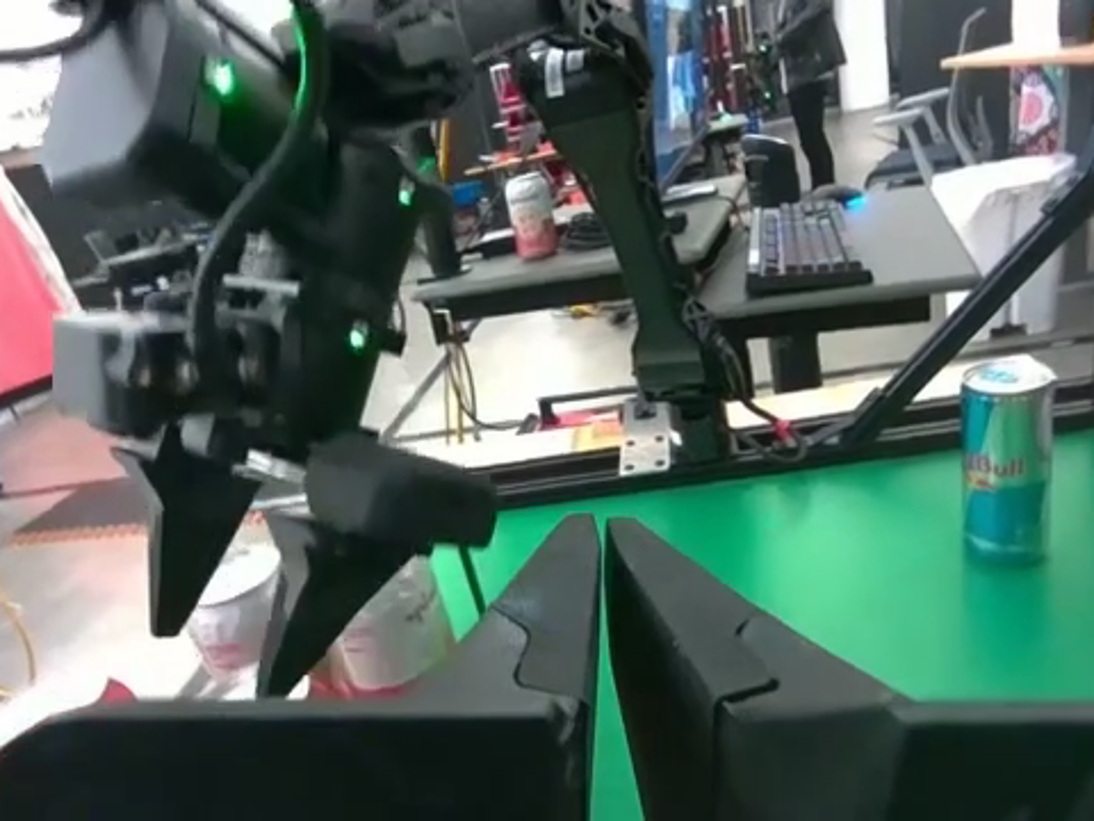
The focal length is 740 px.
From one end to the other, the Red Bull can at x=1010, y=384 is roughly 14.0 cm.
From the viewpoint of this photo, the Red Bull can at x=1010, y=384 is 46.8 cm away.
